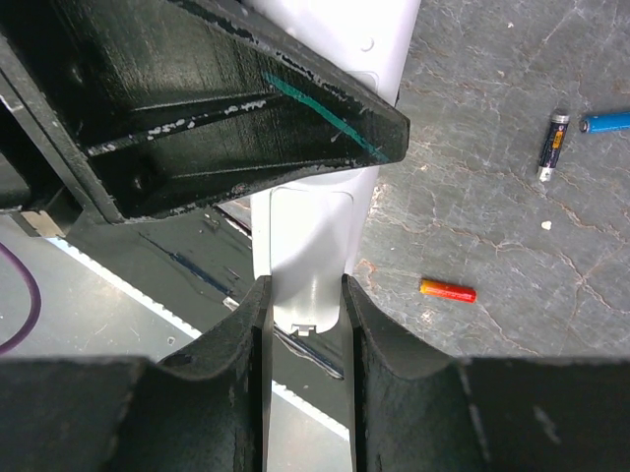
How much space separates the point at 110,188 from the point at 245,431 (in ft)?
0.218

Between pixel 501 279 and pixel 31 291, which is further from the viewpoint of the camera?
pixel 31 291

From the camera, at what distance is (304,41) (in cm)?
9.1

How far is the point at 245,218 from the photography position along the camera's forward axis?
1.002 feet

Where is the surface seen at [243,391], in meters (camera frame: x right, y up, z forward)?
(-0.012, -0.027, 0.067)

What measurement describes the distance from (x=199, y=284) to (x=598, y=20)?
333 mm

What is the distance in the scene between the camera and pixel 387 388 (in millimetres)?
55

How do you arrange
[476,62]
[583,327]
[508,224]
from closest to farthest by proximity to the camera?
1. [476,62]
2. [508,224]
3. [583,327]

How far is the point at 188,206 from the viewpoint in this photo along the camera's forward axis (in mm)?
105

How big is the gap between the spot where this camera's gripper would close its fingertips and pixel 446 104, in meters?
0.169

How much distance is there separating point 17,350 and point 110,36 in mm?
457

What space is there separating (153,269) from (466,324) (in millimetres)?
272

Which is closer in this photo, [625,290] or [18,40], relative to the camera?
[18,40]

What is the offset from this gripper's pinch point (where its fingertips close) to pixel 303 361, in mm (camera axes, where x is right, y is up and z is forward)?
(-7, -97, 207)

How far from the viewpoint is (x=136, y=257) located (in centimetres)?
33.3

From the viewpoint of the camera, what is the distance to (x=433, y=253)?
0.295 meters

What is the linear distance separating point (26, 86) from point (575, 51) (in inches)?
10.73

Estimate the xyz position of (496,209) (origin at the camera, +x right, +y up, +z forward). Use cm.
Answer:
(13.1, 1.9, 27.4)

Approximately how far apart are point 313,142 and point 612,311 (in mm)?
314

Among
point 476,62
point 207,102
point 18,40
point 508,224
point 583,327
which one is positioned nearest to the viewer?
point 18,40

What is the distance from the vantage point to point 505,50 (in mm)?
231

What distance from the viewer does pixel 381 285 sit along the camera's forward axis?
314 millimetres

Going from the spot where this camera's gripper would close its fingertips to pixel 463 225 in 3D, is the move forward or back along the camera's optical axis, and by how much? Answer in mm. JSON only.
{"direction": "forward", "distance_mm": 133}

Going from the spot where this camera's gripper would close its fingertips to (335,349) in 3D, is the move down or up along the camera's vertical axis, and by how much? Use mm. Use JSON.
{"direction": "down", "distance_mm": 84}

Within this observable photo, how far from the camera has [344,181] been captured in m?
0.122

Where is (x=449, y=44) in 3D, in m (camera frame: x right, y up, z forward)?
(0.083, 0.117, 0.233)

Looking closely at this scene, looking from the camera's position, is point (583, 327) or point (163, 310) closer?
point (583, 327)
